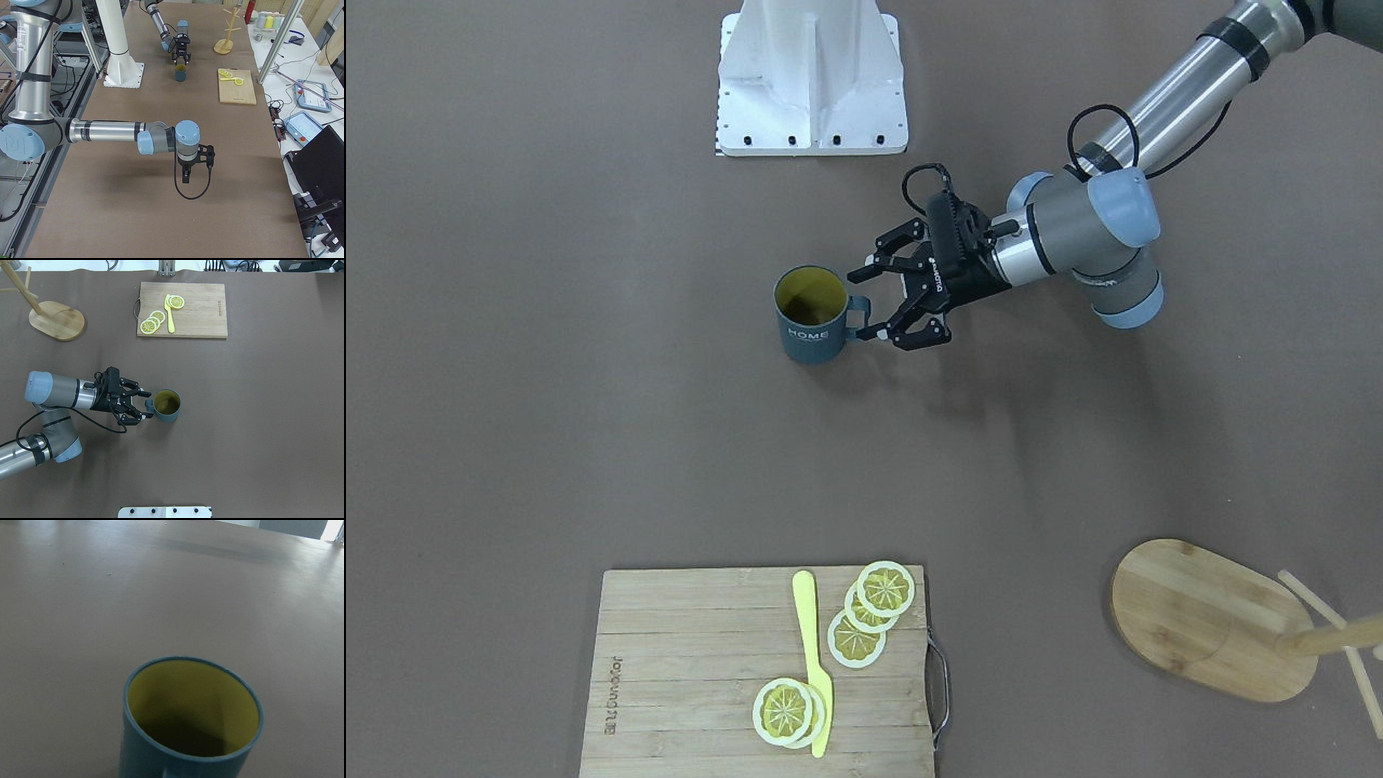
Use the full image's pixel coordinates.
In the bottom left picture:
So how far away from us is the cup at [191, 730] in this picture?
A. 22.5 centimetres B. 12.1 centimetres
A
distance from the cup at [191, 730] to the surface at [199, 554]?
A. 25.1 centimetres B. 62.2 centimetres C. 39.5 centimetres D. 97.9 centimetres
B
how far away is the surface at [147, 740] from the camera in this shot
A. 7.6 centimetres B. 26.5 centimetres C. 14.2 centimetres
C
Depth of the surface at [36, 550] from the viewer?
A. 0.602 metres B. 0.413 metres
A
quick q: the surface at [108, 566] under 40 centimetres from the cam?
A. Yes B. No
B
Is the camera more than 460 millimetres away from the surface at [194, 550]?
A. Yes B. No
A
